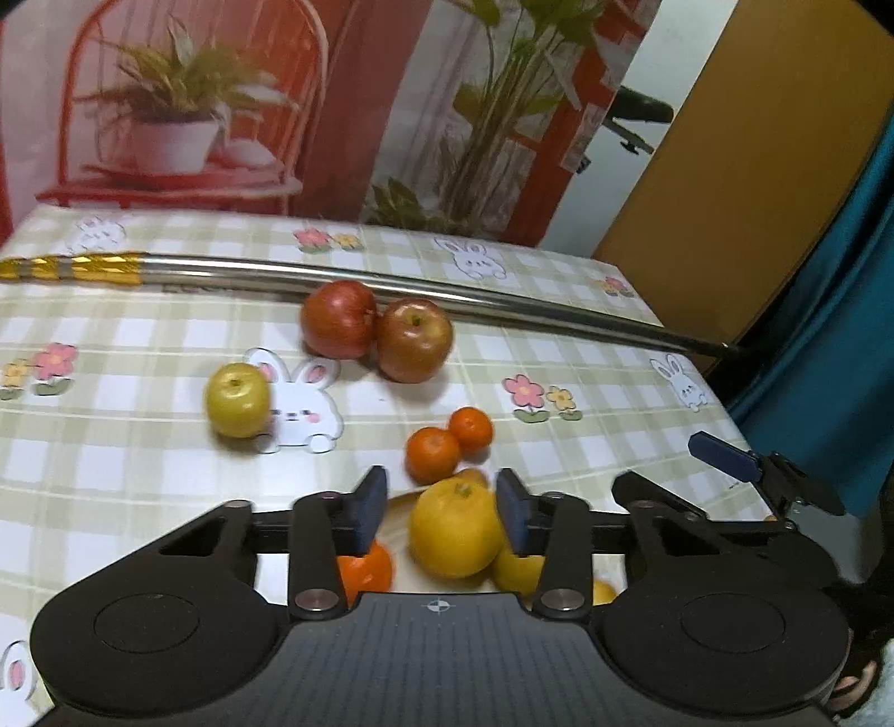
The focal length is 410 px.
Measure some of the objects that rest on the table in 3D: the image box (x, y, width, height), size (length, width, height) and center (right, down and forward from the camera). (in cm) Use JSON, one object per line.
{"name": "red apple", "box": [300, 281, 76, 79], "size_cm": [5.3, 3.9, 5.6], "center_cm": [-8.3, -2.4, 29.9]}
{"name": "red apple", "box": [376, 298, 77, 85], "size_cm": [5.4, 4.5, 5.5], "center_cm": [-2.9, -1.0, 31.1]}

